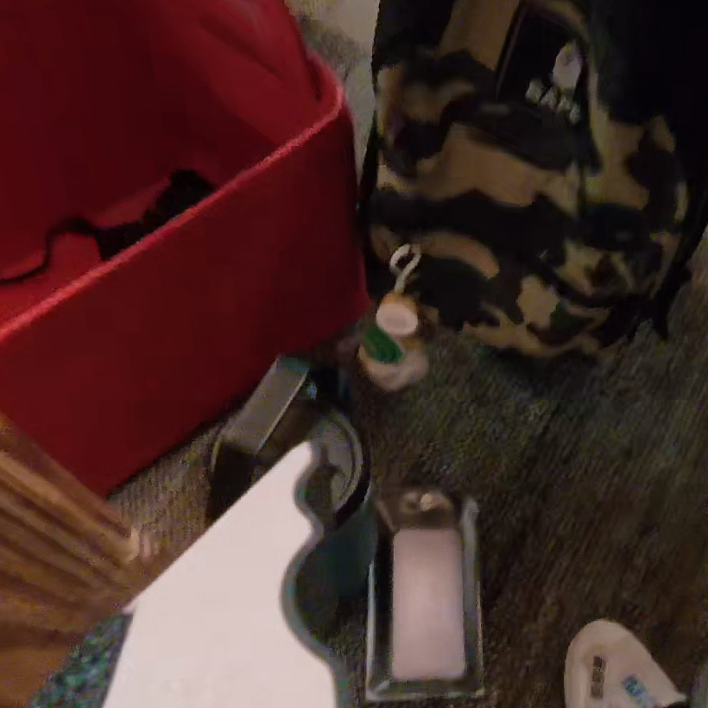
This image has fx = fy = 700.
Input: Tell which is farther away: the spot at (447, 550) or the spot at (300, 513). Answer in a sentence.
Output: For the spot at (447, 550) versus the spot at (300, 513), the deeper object is the spot at (447, 550).
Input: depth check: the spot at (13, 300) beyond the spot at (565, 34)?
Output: yep
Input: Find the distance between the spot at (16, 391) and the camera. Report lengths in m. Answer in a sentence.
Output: The camera is separated from the spot at (16, 391) by 0.550 m.
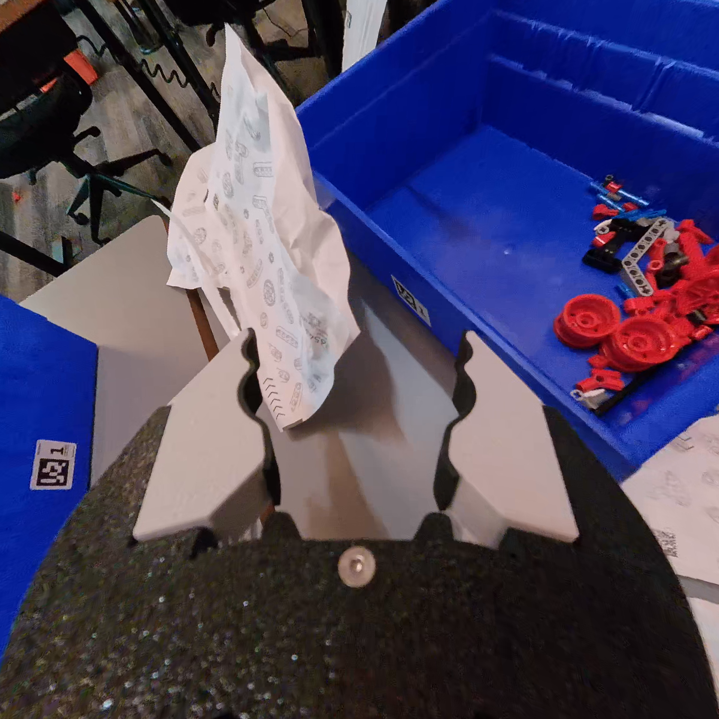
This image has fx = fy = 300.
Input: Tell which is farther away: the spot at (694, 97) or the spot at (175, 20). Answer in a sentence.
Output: For the spot at (694, 97) versus the spot at (175, 20), the deeper object is the spot at (175, 20).
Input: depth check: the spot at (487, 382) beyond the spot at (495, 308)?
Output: nope
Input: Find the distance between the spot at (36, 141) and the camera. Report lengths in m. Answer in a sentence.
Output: The camera is separated from the spot at (36, 141) by 1.252 m.
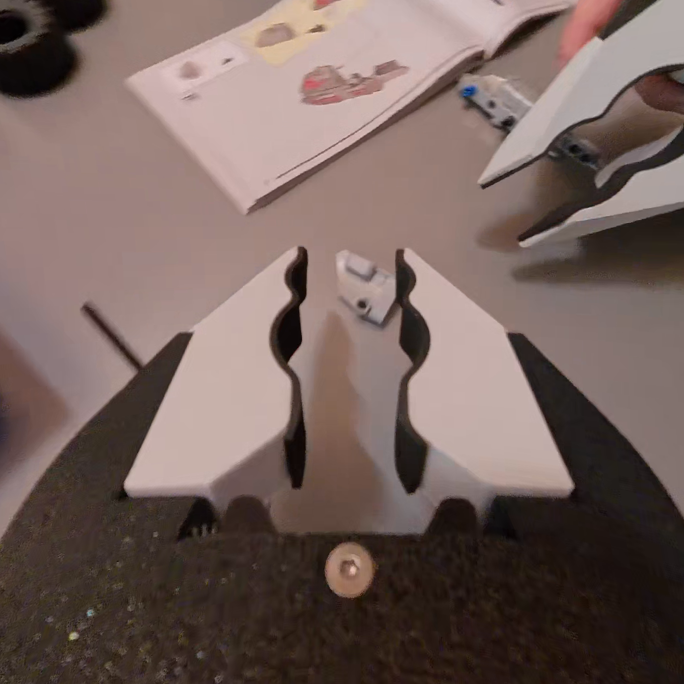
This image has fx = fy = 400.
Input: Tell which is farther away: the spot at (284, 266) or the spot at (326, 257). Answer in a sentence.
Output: For the spot at (284, 266) versus the spot at (326, 257), the deeper object is the spot at (326, 257).
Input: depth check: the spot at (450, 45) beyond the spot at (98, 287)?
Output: yep
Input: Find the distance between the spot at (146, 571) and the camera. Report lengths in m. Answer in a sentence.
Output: The camera is separated from the spot at (146, 571) by 0.055 m.
